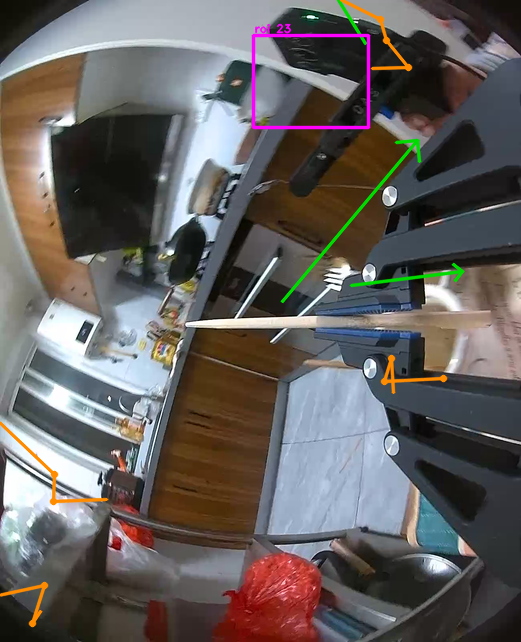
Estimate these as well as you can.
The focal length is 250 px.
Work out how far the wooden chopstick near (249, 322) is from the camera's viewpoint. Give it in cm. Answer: 15.5 cm
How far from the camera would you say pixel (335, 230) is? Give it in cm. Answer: 64.3 cm
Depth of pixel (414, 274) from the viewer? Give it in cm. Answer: 6.6 cm
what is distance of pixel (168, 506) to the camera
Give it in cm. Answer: 101.5 cm
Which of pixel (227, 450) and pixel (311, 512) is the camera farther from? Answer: pixel (227, 450)
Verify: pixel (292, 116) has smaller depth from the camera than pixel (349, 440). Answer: yes
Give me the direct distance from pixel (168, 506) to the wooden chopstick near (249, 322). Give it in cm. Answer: 142.2 cm
